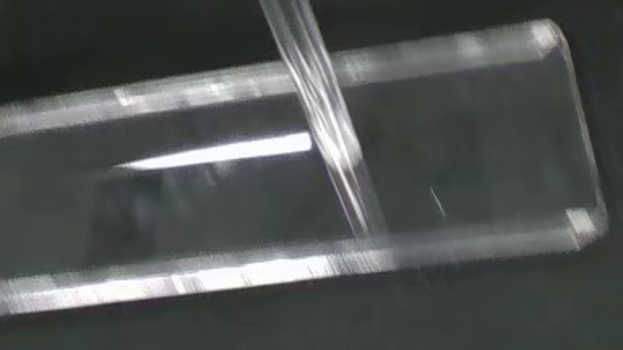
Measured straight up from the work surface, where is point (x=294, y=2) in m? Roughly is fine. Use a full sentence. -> Measured up from the work surface, point (x=294, y=2) is at 0.10 m.
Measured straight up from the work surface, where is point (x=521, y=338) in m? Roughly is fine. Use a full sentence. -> Relative to the work surface, the height of point (x=521, y=338) is 0.00 m.
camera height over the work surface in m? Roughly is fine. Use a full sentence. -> The lens's height over the work surface is 0.34 m.
